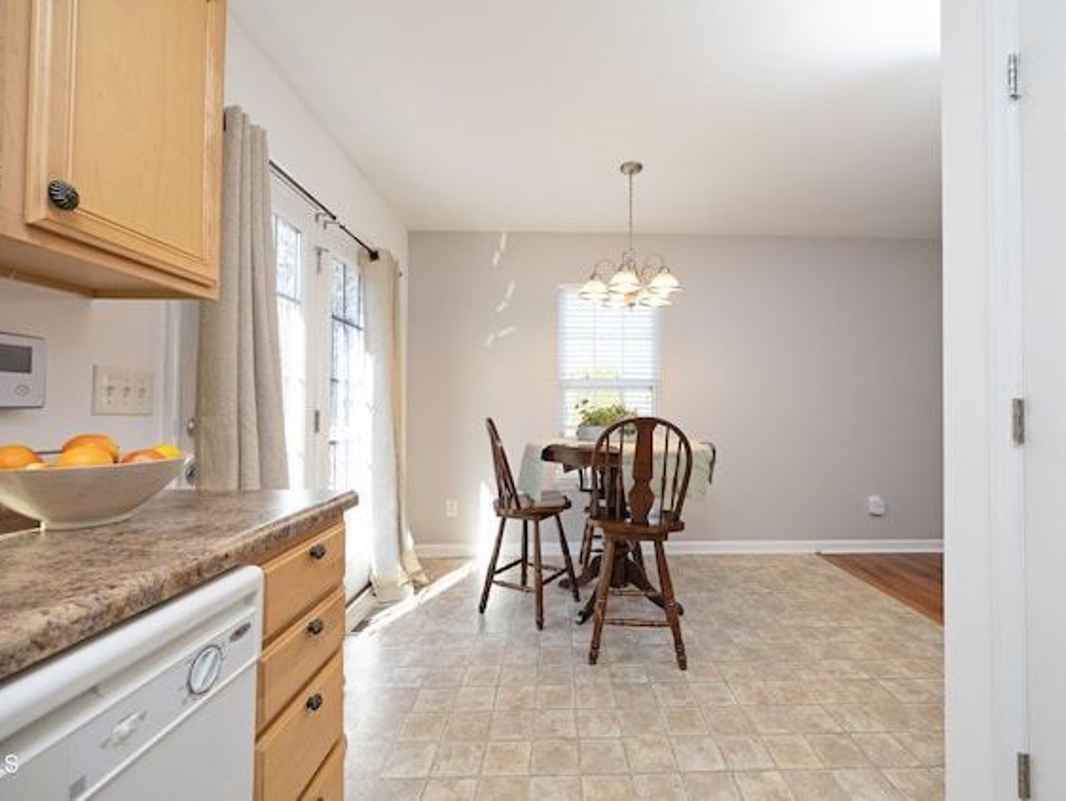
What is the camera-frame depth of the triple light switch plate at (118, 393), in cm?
136.0
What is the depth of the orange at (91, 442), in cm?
93.8
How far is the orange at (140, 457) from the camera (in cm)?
93.0
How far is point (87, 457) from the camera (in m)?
0.841
